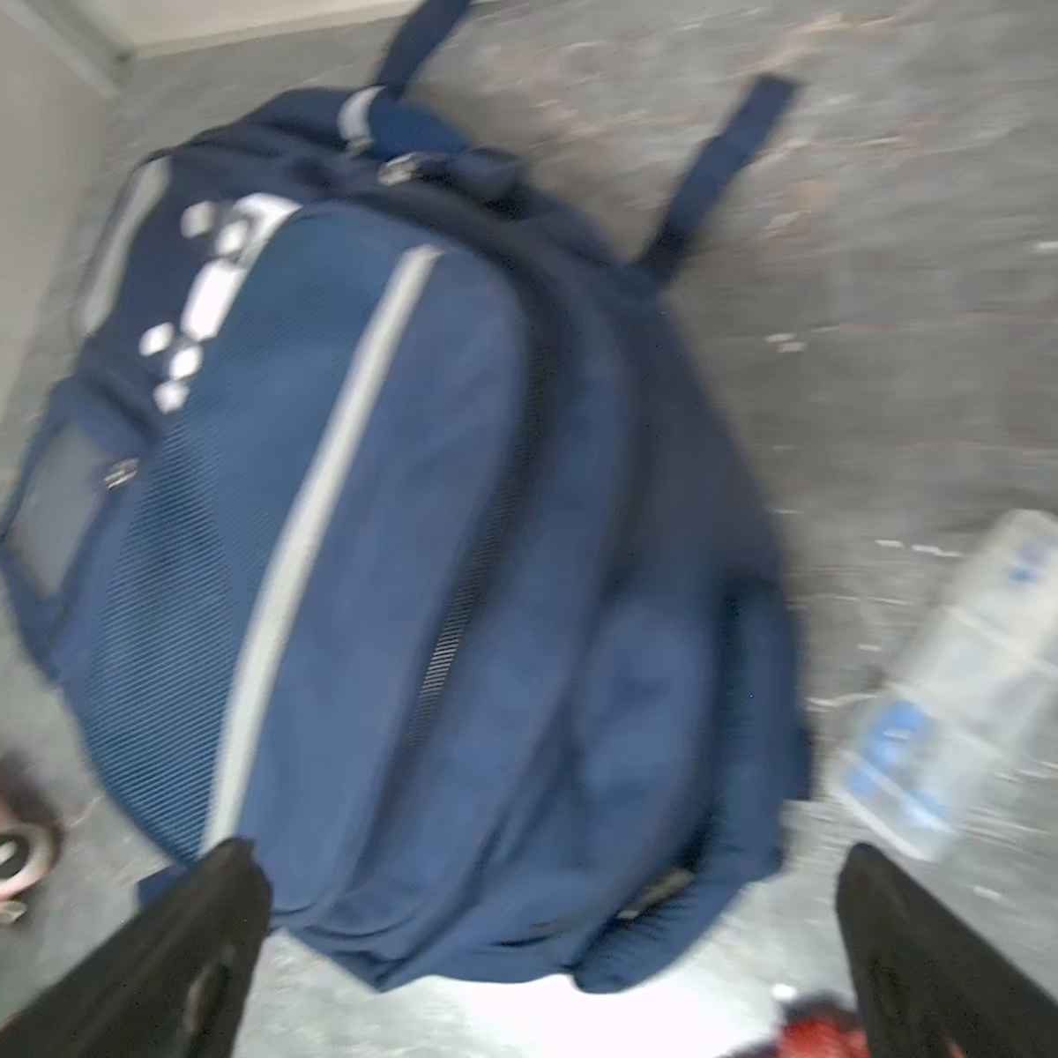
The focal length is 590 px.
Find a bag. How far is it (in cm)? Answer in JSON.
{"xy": [398, 512], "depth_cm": 19.0}
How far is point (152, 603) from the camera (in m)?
0.243
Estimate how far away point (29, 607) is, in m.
0.329
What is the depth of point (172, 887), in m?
0.080
